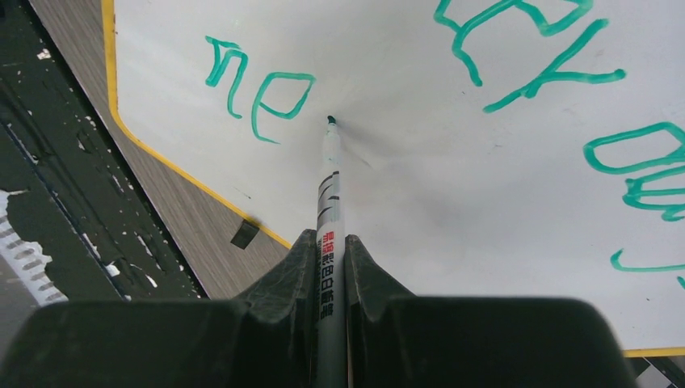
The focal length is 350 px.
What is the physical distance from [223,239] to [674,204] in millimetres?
289

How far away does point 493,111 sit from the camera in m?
0.130

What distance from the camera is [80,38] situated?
0.853ft

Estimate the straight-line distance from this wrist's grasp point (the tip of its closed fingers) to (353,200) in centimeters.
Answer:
6.1

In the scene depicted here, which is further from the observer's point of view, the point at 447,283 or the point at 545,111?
the point at 447,283

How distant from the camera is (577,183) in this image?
134 mm

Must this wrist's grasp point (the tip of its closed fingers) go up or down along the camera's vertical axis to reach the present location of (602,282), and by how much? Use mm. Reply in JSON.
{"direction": "down", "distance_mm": 22}

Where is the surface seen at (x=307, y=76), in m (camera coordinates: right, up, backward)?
(-0.014, 0.055, -0.158)

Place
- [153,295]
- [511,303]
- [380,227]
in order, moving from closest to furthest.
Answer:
[511,303] < [380,227] < [153,295]

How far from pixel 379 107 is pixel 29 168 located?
11.54 inches

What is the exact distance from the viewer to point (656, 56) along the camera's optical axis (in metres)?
0.097

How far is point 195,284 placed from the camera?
31.5 centimetres

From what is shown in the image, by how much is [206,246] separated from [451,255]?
210mm

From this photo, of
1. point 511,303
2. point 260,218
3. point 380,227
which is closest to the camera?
point 511,303

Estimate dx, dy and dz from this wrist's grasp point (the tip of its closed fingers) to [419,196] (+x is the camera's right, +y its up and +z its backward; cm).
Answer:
(4.5, 1.9, -3.0)

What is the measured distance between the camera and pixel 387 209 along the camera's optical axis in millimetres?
199

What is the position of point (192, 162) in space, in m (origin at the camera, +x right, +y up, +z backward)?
(-0.110, 0.027, -0.265)

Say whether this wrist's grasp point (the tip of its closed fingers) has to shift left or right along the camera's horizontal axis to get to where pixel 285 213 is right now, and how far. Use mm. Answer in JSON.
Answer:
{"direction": "left", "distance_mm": 35}

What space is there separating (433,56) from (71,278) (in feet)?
1.115

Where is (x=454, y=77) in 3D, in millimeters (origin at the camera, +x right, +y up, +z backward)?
(42, 44, -127)

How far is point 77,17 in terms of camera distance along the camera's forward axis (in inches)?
10.10

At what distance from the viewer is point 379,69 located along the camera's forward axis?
0.139 metres

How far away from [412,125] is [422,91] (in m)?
0.017

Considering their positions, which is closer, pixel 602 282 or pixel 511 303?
pixel 511 303

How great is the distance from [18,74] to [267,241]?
227 mm

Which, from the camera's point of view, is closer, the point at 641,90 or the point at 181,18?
the point at 641,90

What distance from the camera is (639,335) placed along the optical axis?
0.579 ft
